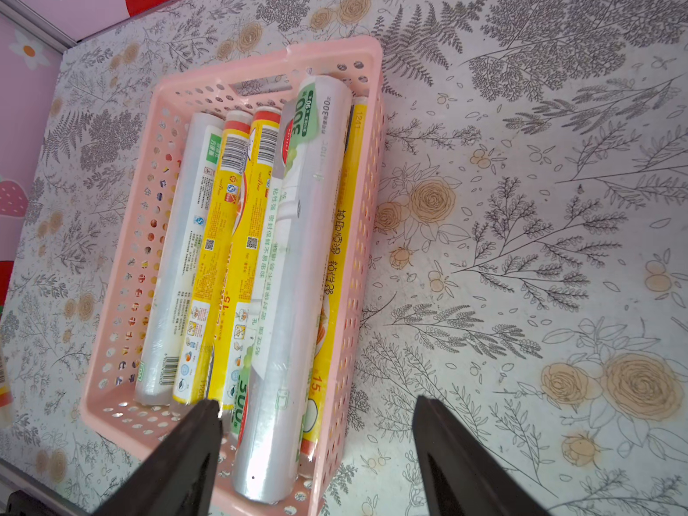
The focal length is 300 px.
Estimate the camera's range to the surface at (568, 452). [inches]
8.8 in
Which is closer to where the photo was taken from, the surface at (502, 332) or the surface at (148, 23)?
the surface at (502, 332)
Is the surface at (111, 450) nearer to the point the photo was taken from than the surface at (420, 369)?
no
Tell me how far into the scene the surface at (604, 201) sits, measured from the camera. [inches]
9.5 in
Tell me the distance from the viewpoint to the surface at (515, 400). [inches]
9.4 in
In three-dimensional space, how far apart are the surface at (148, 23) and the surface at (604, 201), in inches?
26.7 in
